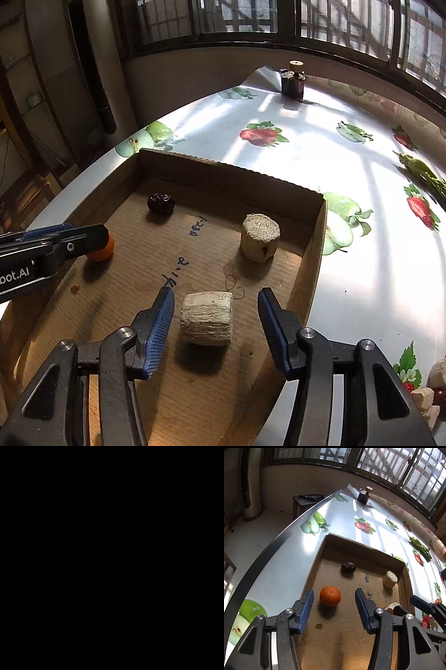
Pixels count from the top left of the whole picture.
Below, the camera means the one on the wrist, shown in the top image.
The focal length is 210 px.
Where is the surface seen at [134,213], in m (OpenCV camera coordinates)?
(-0.091, -0.011, 0.203)

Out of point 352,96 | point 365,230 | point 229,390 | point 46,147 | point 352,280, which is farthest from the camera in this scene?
point 46,147

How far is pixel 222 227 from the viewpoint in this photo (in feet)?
0.607

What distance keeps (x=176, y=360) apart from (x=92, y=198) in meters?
0.167

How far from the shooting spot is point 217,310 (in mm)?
114

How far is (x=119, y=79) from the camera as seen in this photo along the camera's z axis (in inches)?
50.49

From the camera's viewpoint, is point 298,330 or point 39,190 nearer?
point 298,330

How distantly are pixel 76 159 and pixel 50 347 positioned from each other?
1960 mm

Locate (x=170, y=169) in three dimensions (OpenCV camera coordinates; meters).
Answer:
(-0.057, -0.059, 0.220)

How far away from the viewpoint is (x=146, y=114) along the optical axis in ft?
5.413

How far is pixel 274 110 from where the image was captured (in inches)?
14.43

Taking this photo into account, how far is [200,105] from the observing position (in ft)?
1.128

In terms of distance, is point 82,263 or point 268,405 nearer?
point 268,405

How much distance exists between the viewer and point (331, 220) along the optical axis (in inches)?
7.49

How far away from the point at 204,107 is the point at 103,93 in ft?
4.849

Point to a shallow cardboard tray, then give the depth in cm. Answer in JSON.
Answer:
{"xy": [314, 240], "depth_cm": 15.3}

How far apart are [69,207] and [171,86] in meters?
1.532

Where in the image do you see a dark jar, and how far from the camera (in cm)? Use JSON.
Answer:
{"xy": [293, 82], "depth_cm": 39.5}

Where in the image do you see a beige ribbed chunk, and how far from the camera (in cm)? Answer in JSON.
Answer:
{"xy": [207, 322], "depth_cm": 11.1}

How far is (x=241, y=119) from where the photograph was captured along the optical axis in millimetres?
336

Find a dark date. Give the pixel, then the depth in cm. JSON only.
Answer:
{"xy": [160, 203], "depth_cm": 18.9}
